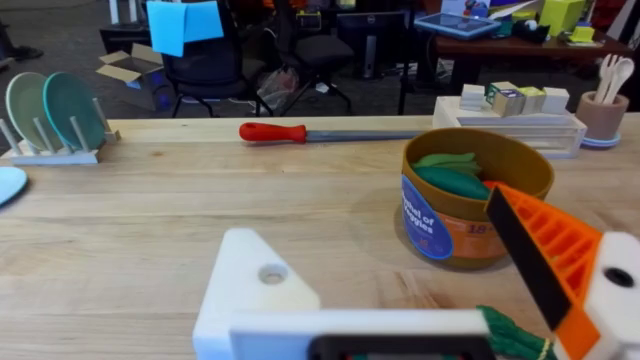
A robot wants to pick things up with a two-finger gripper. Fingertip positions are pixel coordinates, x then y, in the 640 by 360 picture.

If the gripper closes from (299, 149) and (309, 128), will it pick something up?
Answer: Yes

